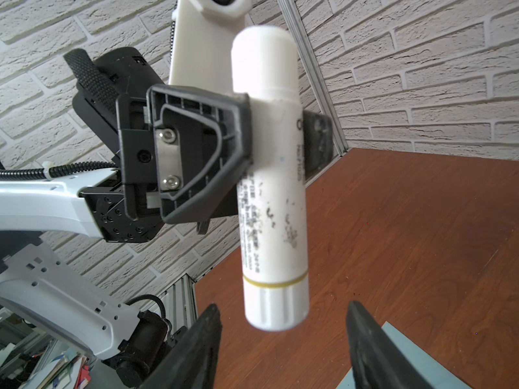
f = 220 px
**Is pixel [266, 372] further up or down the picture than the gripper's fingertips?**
down

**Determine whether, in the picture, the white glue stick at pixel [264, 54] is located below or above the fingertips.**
above

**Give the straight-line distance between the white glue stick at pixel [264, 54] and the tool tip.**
0.093 m

